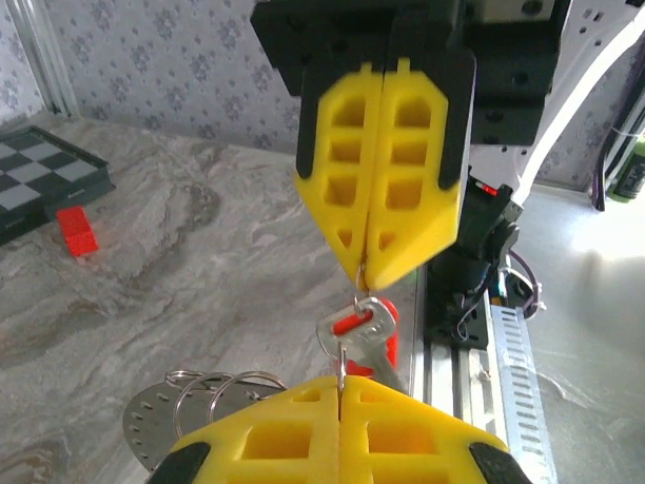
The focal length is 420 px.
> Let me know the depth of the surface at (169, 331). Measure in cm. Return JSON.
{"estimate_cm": 43.1}
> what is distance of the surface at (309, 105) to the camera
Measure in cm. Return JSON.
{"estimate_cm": 12.9}
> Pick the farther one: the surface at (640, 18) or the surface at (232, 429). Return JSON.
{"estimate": "surface at (640, 18)"}
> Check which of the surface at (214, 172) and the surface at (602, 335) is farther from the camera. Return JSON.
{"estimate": "surface at (214, 172)"}
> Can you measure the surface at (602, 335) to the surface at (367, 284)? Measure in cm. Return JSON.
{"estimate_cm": 47.7}
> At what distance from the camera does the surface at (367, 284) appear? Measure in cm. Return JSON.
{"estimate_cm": 12.4}
